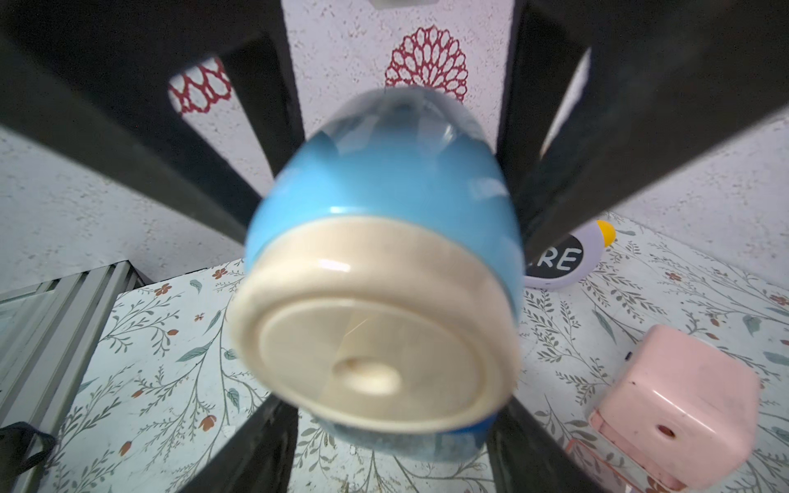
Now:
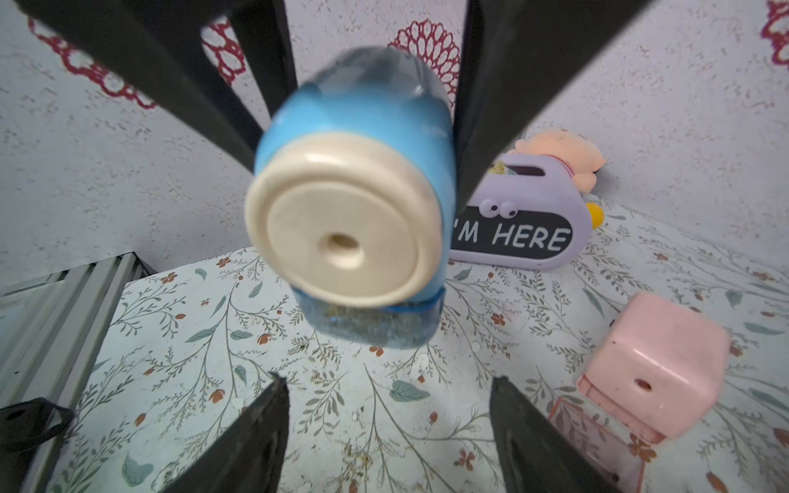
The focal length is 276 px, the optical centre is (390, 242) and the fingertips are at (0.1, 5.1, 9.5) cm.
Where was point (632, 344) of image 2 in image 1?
[654, 386]
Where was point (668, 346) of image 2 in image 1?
[694, 391]
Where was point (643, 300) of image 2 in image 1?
[663, 333]
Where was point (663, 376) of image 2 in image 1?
[690, 425]
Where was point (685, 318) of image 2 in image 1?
[710, 357]
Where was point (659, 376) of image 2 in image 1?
[685, 425]
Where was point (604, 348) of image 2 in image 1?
[622, 387]
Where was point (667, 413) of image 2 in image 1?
[693, 464]
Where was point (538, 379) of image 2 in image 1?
[547, 411]
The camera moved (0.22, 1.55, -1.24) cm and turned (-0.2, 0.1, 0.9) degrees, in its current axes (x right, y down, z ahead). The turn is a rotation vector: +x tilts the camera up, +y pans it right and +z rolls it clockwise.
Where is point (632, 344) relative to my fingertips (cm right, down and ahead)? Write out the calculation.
In image 1: (654, 386)
Lens distortion: small
Corrected for the turn = (654, 386) rotated by (0.2, -0.1, -0.9) degrees = (655, 380)
Shift in y = 380 - 344 = 36 px
Pixels from centre = 380 - 242 = 138 px
Depth = (focal length * move down - pixels from centre * move ahead) / shift = (276 * 1.55 - 138 * (-1.24)) / 36 = (427.8 - (-171.12)) / 36 = 598.92 / 36 = 16.6 cm
Right of the camera ~ 14.6 cm
Down from the camera ~ 5.7 cm
Offset = (right, down, depth) - fingertips = (14.6, 5.7, 16.6) - (0.1, 5.1, 9.5) = (14.5, 0.6, 7.1) cm
Would the fingertips close on that exact spot? no
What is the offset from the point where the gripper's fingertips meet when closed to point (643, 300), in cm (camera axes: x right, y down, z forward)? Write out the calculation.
In image 1: (663, 333)
Lens distortion: small
Corrected for the turn = (663, 333) rotated by (0.2, -0.1, -0.9) degrees = (663, 327)
Shift in y = 327 - 300 = 27 px
Pixels from centre = 327 - 242 = 85 px
Depth = (focal length * move down - pixels from centre * move ahead) / shift = (276 * 1.55 - 85 * (-1.24)) / 27 = (427.8 - (-105.4)) / 27 = 533.2 / 27 = 19.7 cm
Right of the camera ~ 18.1 cm
Down from the camera ~ 3.9 cm
Offset = (right, down, depth) - fingertips = (18.1, 3.9, 19.7) - (0.1, 5.1, 9.5) = (18.0, -1.2, 10.2) cm
Would the fingertips close on that exact spot? no
